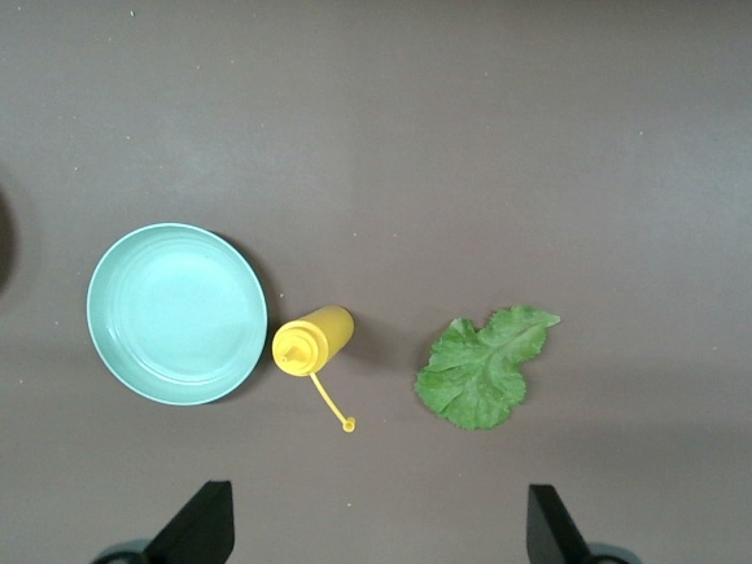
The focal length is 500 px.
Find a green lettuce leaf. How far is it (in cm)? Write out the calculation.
Position in the image: (482, 370)
Edges: (454, 423), (506, 309)
Size in pixels = sqrt((506 - 454)**2 + (423 - 309)**2) = 125 px
Actual size ~ 14.0 cm
Depth = focal length * actual size / size in pixels = 500 * 14.0 / 125 = 56.0 cm
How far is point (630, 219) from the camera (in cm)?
52.9
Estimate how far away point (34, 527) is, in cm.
60.7
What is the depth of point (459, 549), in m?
0.589
